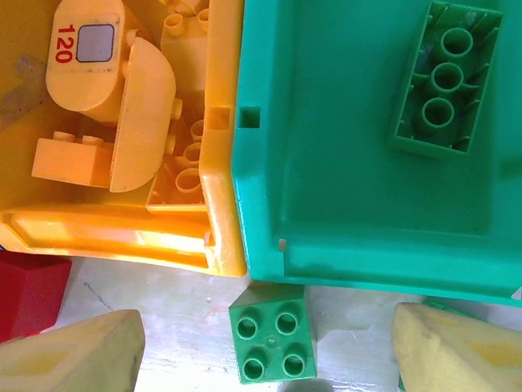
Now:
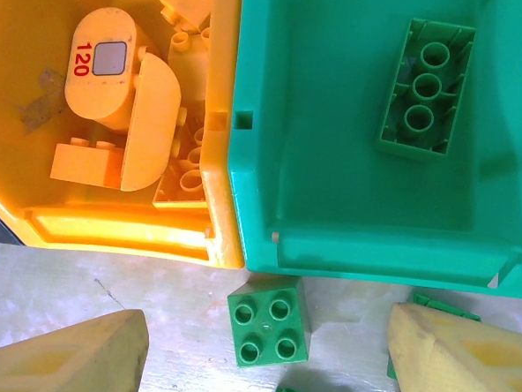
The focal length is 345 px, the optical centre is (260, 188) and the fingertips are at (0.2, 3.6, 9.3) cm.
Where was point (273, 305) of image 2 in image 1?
[279, 318]
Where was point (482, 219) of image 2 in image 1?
[502, 222]
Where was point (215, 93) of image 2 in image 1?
[216, 85]
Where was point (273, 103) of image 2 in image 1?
[280, 96]
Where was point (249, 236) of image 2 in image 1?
[254, 244]
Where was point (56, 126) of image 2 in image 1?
[37, 119]
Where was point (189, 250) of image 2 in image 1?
[186, 256]
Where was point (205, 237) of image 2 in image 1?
[204, 244]
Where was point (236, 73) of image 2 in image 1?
[241, 64]
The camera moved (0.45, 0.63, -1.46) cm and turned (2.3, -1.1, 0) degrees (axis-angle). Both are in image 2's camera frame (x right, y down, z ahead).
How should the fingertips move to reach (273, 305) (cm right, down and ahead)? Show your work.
Match in image 1: (279, 318)
Lens distortion: small
Without the rotation = (279, 318) rotated by (-2.3, 1.1, 0) degrees = (286, 334)
Disparity in y = 334 - 305 = 29 px
Pixels from centre = 334 - 188 = 146 px
Depth = (focal length * move down - pixels from centre * move ahead) / disparity = (345 * 0.63 - 146 * (-1.46)) / 29 = (217.35 - (-213.16)) / 29 = 430.51 / 29 = 14.8 cm
Right of the camera = (x - centre x) * depth / focal length = (273 - 260) * 14.8 / 345 = 0.6 cm
Down from the camera = (y - centre y) * depth / focal length = (305 - 188) * 14.8 / 345 = 5.0 cm
From the fingertips = (right, down, depth) - fingertips = (0.6, 5.0, 14.8) - (0.2, 3.6, 9.3) = (0.4, 1.4, 5.5) cm
Between the fingers? no
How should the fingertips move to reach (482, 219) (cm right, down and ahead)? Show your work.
Match in image 1: (502, 222)
Lens distortion: small
Without the rotation = (502, 222) rotated by (-2.3, 1.1, 0) degrees = (513, 237)
Disparity in x = 513 - 482 = 31 px
Pixels from centre = 513 - 260 = 253 px
Depth = (focal length * move right - pixels from centre * move ahead) / disparity = (345 * 0.45 - 253 * (-1.46)) / 31 = (155.25 - (-369.38)) / 31 = 524.63 / 31 = 16.9 cm
Right of the camera = (x - centre x) * depth / focal length = (482 - 260) * 16.9 / 345 = 10.9 cm
Down from the camera = (y - centre y) * depth / focal length = (219 - 188) * 16.9 / 345 = 1.5 cm
From the fingertips = (right, down, depth) - fingertips = (10.9, 1.5, 16.9) - (0.2, 3.6, 9.3) = (10.7, -2.1, 7.6) cm
Between the fingers? no
